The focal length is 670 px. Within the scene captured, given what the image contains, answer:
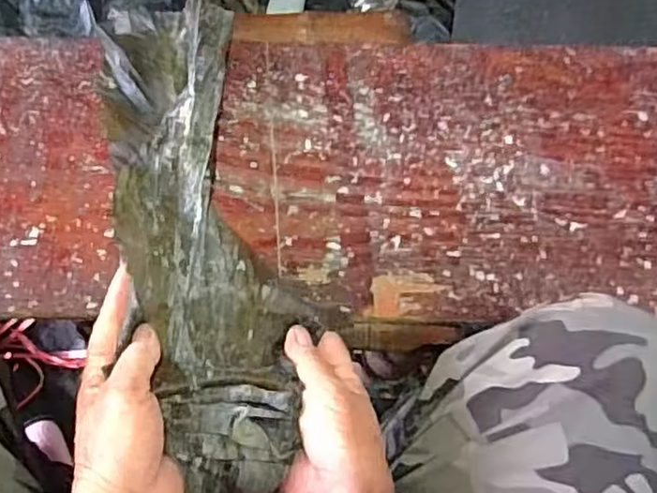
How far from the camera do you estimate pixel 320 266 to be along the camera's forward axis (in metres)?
0.518

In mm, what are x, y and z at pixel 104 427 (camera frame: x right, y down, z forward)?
(-124, 99, 355)

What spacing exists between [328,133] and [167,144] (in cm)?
13.9

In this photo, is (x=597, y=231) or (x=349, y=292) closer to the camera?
(x=349, y=292)

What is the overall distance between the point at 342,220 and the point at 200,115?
0.137m

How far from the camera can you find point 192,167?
0.478 m

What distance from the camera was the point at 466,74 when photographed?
61.3 cm

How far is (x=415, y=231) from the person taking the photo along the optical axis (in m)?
0.548

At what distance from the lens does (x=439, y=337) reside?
1.770 ft

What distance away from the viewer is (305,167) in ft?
1.793

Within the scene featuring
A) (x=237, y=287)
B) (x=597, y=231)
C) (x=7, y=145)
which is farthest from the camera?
(x=597, y=231)

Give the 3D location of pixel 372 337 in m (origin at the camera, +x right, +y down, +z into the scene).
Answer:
(0.028, 0.069, 0.533)

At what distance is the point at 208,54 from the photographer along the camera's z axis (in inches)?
21.21

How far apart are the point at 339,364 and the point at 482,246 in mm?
173

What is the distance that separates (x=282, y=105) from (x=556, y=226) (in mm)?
234

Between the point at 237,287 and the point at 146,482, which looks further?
the point at 237,287

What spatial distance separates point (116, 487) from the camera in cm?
34.5

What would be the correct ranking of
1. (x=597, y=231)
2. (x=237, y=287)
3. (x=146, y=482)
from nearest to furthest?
1. (x=146, y=482)
2. (x=237, y=287)
3. (x=597, y=231)

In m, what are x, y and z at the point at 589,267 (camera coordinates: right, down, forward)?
(0.189, 0.015, 0.566)

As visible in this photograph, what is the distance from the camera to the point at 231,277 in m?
0.444

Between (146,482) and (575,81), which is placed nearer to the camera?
(146,482)

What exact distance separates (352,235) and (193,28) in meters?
0.221

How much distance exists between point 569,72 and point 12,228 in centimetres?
48.7
